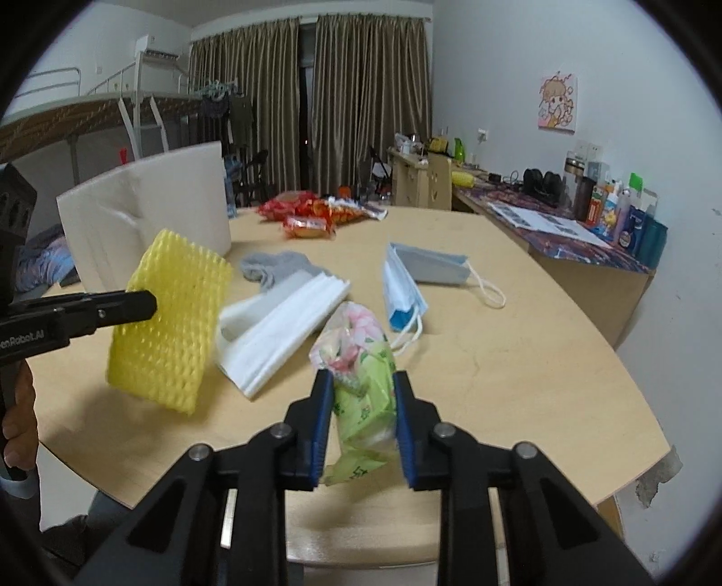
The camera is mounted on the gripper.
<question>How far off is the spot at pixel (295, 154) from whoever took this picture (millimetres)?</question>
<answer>3176 millimetres or so.</answer>
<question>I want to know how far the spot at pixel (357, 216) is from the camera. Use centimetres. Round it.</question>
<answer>Depth: 47 centimetres.</answer>
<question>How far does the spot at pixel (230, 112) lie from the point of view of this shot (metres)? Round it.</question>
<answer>That's 2.36 metres.</answer>
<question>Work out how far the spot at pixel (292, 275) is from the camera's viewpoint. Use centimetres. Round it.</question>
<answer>About 27 centimetres.</answer>
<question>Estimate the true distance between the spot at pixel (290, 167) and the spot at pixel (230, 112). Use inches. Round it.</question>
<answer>I get 45 inches.</answer>
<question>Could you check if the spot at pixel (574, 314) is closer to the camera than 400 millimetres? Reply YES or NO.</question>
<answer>YES</answer>
